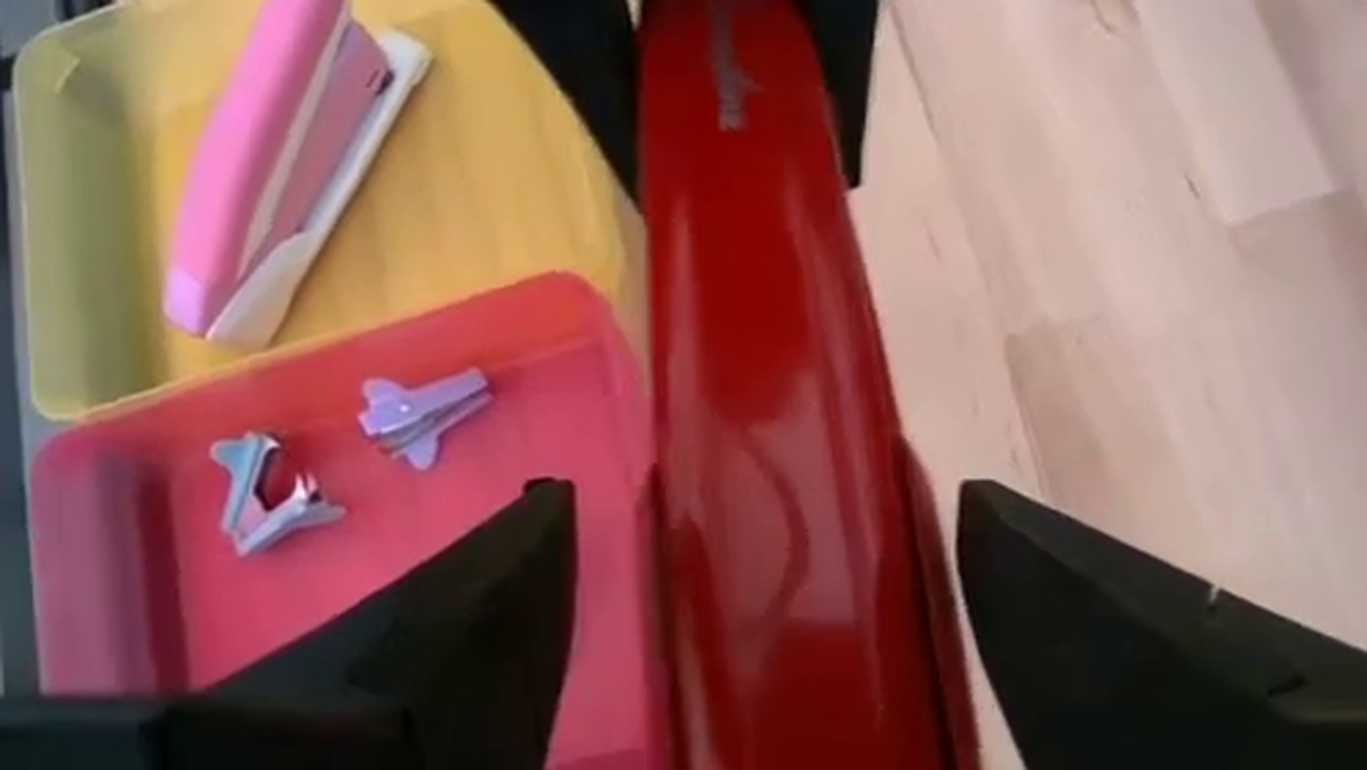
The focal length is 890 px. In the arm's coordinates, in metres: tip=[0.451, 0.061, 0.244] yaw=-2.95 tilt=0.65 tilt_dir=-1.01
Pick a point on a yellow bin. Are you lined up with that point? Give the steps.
Yellow bin: pixel (488, 204)
Going straight down, the gripper lands at: (777, 528)
Error right in the picture ≈ -0.173 m
Error up in the picture ≈ 0.170 m
Picture right, in the arm's axes = (cos(yaw), sin(yaw)) = (cos(-2.95), sin(-2.95)) = (-0.982, -0.190)
Picture up, in the arm's axes = (-sin(yaw), cos(yaw)) = (0.190, -0.982)
Move = error right × picture right + error up × picture up = -0.173 × (-0.982, -0.190) + 0.170 × (0.190, -0.982) = (0.202, -0.134) m
Goal = tip + move = (0.451, 0.061) + (0.202, -0.134) = (0.653, -0.073) m
Length of the move = √(0.202² + (-0.134)²) = 0.242 m
Lined up (within 0.02 m)? 0.242 ≥ 0.02, so no
